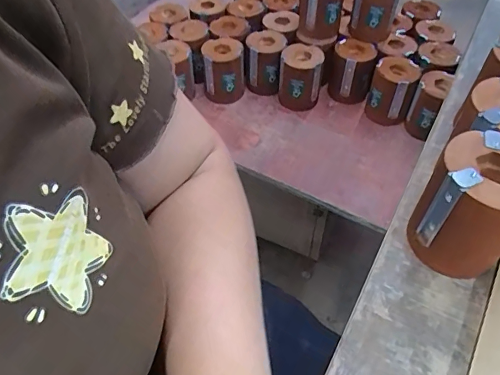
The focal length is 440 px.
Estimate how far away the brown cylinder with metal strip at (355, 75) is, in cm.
85.5
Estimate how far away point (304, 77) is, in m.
0.80
